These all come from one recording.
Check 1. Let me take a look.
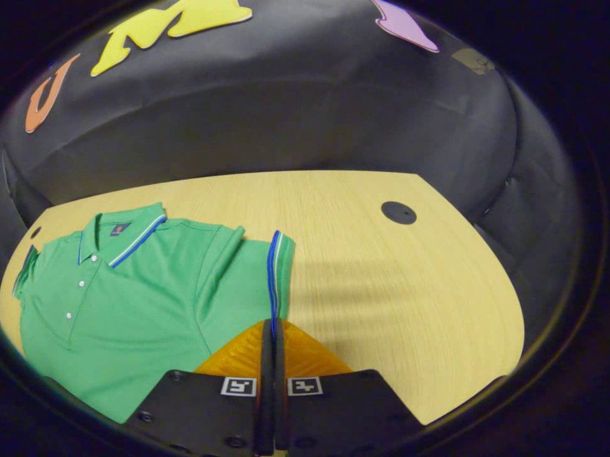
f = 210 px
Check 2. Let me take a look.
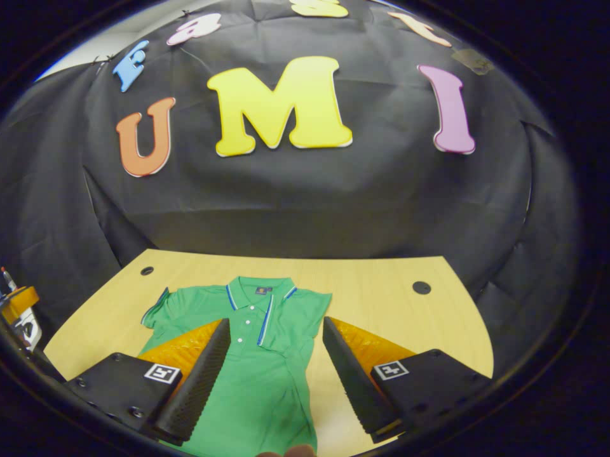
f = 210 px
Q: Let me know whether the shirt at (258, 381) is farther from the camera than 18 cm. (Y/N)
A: Y
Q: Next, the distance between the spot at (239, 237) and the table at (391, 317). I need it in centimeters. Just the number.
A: 49.2
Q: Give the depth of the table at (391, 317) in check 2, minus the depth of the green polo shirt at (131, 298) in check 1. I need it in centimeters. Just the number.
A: 25.4
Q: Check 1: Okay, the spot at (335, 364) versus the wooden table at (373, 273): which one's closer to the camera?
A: spot at (335, 364)
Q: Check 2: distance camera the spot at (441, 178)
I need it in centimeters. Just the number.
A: 43.8
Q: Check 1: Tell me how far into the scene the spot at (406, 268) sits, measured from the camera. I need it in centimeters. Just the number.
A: 19.1
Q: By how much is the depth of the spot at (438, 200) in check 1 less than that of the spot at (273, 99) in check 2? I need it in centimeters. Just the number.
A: 9.5
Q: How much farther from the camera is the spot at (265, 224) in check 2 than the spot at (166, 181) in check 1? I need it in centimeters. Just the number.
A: 23.6
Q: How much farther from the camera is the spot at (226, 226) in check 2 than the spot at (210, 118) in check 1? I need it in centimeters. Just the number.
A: 32.0
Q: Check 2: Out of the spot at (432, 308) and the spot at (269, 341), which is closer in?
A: spot at (269, 341)
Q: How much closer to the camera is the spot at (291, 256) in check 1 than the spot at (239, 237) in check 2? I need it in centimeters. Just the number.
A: 40.1
